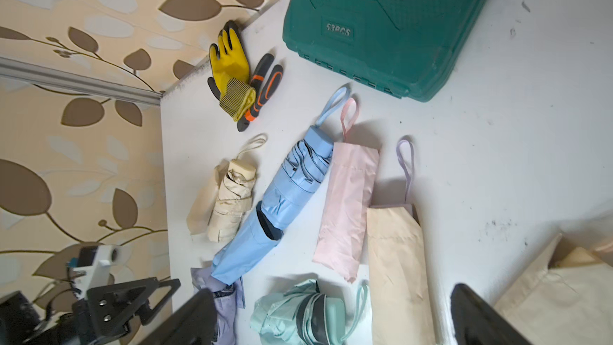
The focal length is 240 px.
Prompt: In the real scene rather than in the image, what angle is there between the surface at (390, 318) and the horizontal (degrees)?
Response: 11

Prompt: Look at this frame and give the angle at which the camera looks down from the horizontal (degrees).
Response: 49

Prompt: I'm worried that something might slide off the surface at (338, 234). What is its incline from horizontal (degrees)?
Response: 4

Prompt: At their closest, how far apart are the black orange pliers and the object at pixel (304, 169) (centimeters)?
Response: 11.3

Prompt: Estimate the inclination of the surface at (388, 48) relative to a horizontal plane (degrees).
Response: 4

